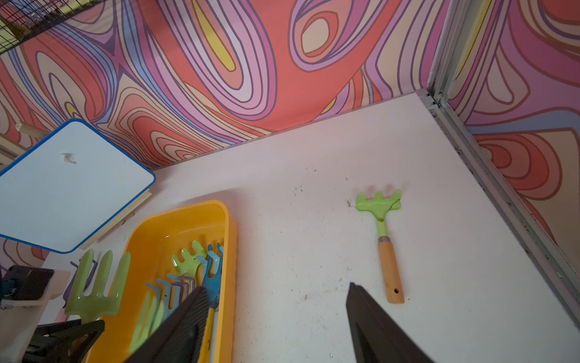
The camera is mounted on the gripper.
From the camera's viewpoint, the closer of the surface at (x=337, y=182) and the surface at (x=519, y=282) is the surface at (x=519, y=282).
Measured from the camera, the closer of the surface at (x=491, y=93) and the surface at (x=444, y=125) is the surface at (x=491, y=93).
The camera sees the surface at (x=471, y=67) at a depth of 40.4 centimetres.
Measured in 3D, the distance from the surface at (x=498, y=178) to the surface at (x=471, y=67) is 21.0 centimetres.
The surface at (x=498, y=178) has a depth from the camera of 37.2 centimetres.
Measured from the camera, the surface at (x=414, y=147) is 42.4 centimetres away.
